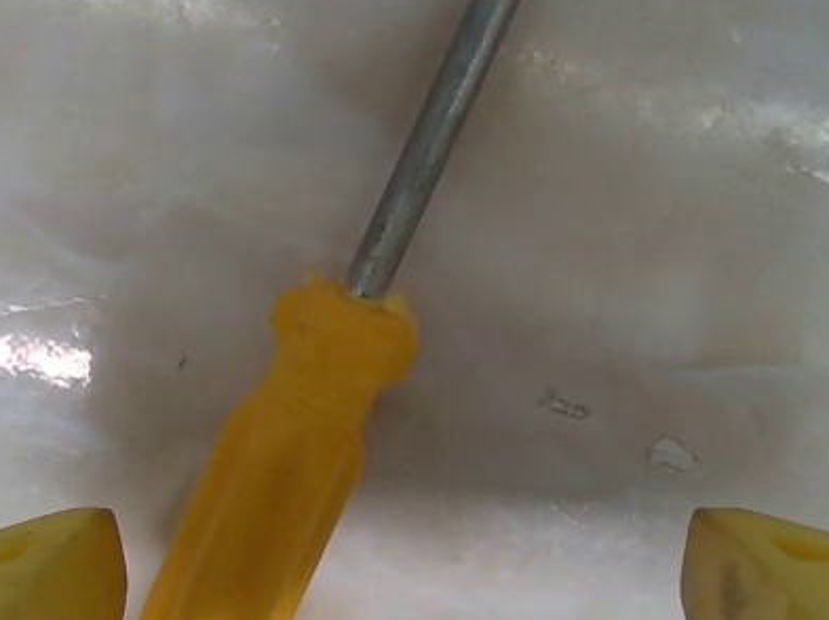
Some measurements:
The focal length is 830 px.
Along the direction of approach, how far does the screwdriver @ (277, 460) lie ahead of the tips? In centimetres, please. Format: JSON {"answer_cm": 0.8}
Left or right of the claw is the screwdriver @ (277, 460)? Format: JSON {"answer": "left"}
